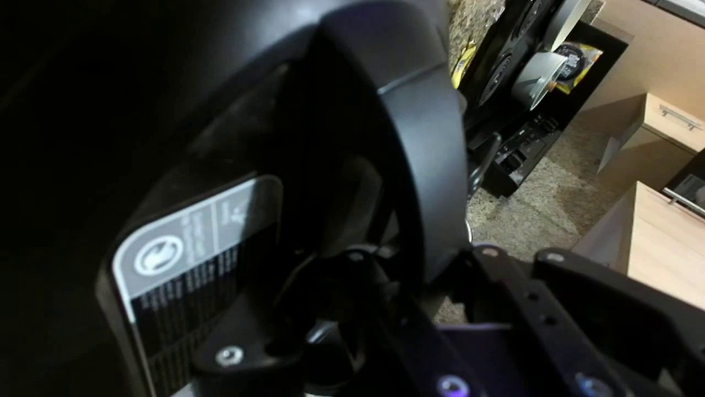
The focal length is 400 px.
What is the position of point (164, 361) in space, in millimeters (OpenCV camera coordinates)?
(-58, 50, 124)

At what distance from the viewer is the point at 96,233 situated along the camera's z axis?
94 mm

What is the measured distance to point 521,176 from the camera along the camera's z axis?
1382 millimetres

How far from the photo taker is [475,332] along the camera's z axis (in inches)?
3.77

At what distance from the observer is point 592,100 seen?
8.045 feet

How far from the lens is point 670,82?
7.257ft

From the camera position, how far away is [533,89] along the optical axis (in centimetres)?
166.2

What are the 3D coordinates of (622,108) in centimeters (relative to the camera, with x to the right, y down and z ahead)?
(156.0, -53.1, 235.8)

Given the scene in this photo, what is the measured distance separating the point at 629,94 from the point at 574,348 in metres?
2.801

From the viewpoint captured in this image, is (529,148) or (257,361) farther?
(529,148)

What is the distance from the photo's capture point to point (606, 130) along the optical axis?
2.418 m

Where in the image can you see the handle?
(434, 165)

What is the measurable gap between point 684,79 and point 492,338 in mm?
2791

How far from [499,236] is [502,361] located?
121.8 cm

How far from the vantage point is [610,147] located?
6.911ft

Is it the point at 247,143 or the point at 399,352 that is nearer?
the point at 399,352

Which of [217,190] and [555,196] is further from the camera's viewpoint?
[555,196]

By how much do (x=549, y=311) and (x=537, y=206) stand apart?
4.890 feet
